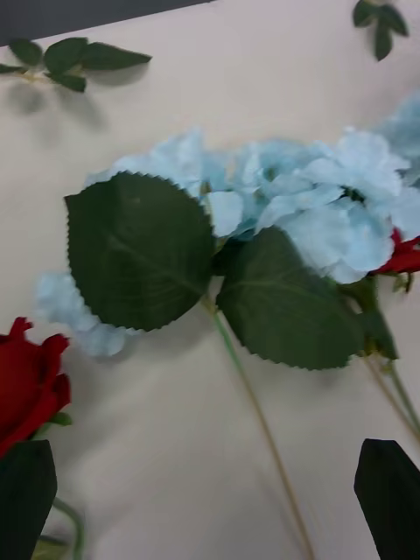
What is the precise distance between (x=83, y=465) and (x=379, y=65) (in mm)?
564

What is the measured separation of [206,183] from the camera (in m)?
0.21

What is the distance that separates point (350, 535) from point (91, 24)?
51.4 cm

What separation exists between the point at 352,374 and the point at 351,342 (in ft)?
0.38

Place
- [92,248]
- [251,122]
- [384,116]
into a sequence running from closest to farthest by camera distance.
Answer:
[92,248] < [251,122] < [384,116]

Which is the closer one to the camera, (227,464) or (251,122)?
(227,464)

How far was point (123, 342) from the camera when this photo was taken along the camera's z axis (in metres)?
0.24

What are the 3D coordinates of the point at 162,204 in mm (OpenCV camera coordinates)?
(-25, -42, 191)

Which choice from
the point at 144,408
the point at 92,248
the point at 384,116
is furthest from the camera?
the point at 384,116

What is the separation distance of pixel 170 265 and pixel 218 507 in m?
0.17

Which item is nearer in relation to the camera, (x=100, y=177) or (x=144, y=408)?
(x=100, y=177)

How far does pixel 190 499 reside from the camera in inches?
9.16

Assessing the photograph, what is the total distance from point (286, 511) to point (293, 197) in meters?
0.22

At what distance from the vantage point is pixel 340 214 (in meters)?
0.22

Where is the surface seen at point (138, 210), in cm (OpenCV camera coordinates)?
(-3.8, -3.9, 19.0)

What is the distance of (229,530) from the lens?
233 mm

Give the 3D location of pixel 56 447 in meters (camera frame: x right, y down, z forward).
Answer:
(-0.099, 0.109, 0.222)

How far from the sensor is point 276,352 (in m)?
0.19

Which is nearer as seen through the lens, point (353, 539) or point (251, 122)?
point (353, 539)

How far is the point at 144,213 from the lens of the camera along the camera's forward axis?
190mm

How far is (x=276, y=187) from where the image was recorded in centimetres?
24.1

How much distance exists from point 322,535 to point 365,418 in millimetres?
94

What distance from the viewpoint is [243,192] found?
0.805ft
